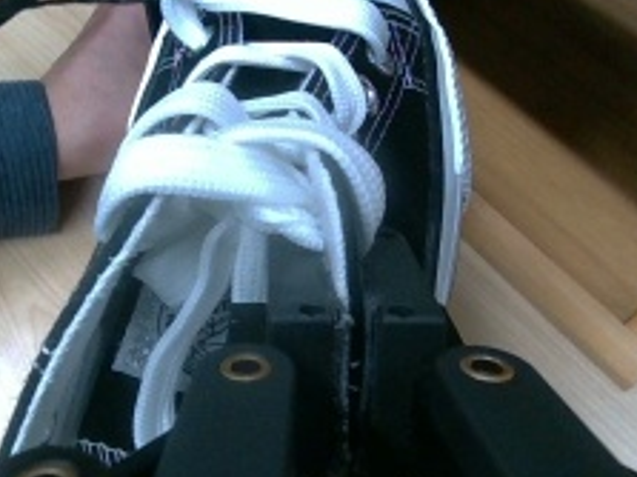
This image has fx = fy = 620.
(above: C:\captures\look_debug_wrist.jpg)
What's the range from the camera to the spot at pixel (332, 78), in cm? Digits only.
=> 13.5
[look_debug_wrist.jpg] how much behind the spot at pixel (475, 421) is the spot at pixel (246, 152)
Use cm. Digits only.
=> 3.8
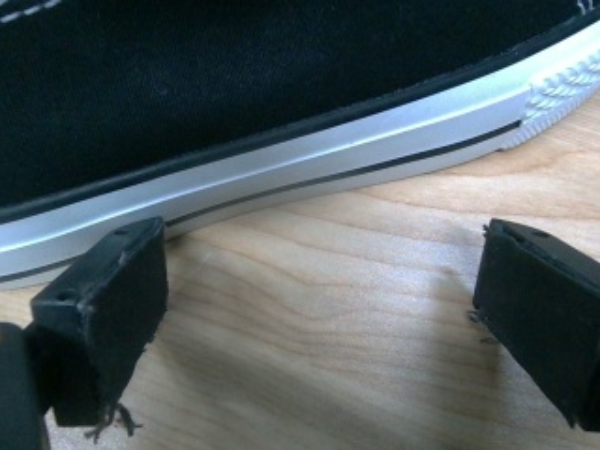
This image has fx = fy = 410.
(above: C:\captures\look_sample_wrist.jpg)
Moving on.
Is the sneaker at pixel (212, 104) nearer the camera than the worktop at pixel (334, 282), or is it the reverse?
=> sneaker
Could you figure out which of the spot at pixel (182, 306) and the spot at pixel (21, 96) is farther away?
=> spot at pixel (182, 306)
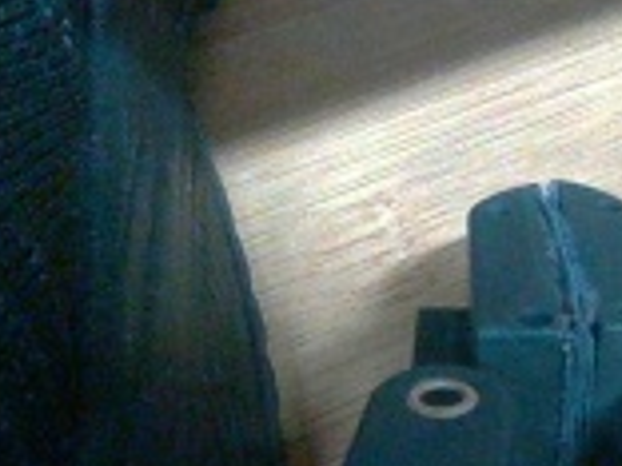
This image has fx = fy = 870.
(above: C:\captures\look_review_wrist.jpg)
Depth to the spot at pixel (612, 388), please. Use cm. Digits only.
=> 7.3
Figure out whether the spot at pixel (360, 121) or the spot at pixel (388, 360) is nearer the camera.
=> spot at pixel (388, 360)
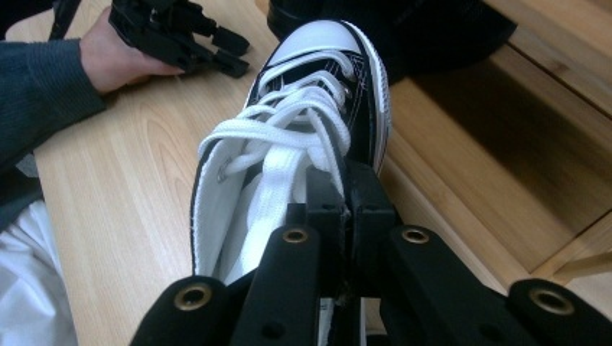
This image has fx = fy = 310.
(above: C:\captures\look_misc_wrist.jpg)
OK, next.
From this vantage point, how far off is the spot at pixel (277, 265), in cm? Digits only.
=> 6.3
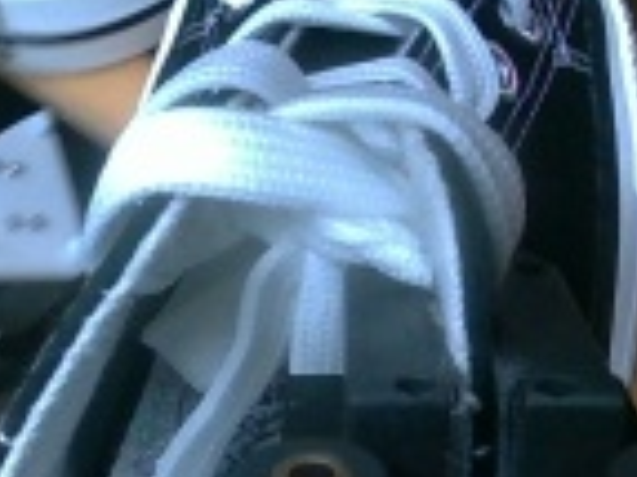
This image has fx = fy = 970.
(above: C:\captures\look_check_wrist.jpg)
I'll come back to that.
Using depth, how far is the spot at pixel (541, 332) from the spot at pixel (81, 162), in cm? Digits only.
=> 23.7
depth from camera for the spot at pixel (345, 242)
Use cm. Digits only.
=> 10.5
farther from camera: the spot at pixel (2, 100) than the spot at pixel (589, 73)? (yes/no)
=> yes
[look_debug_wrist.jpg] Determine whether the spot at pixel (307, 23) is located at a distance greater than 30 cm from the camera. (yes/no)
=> no
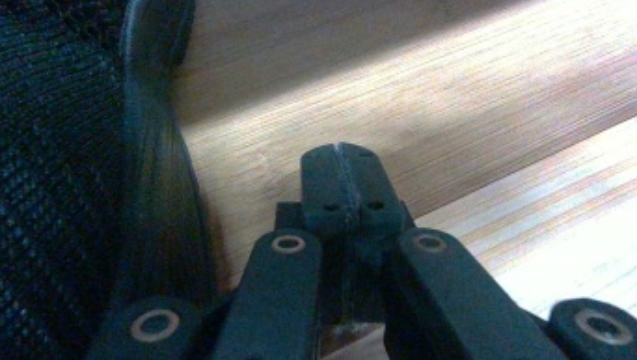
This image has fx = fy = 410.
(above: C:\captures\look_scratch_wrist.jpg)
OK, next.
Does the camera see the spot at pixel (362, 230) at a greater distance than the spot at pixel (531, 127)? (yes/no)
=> no
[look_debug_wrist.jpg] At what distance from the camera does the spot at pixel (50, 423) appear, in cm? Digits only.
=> 10.4
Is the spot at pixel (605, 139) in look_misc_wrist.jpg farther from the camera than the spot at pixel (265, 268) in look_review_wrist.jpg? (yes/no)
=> yes
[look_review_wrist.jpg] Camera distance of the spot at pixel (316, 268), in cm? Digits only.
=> 12.3
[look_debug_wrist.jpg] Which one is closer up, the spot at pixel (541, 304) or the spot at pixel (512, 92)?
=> spot at pixel (541, 304)
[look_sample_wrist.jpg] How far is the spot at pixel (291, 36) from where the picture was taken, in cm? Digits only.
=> 8.1
